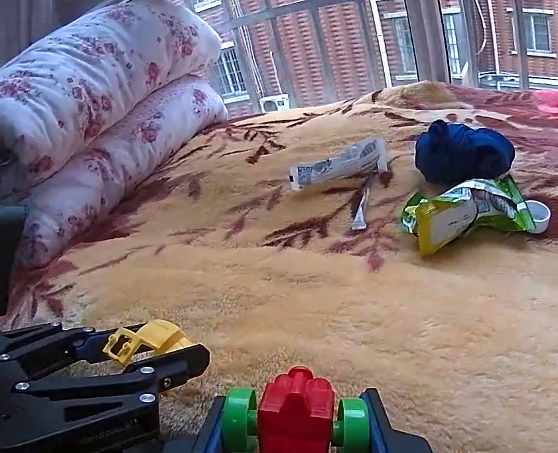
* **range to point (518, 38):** 668 millimeters
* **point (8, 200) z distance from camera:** 520 millimeters
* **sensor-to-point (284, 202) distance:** 472 millimeters
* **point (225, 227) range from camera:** 473 millimeters
